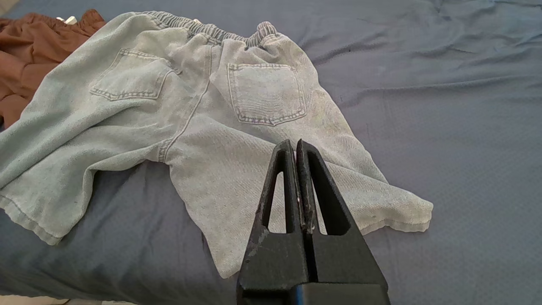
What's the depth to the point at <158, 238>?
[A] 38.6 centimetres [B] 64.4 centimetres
A
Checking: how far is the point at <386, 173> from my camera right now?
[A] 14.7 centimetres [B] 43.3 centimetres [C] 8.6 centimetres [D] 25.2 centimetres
B
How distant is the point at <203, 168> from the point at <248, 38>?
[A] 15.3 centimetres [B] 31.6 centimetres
B
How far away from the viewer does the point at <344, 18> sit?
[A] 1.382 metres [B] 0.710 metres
B
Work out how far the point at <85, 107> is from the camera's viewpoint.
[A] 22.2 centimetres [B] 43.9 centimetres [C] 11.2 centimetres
B
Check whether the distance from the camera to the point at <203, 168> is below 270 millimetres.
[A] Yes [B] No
B
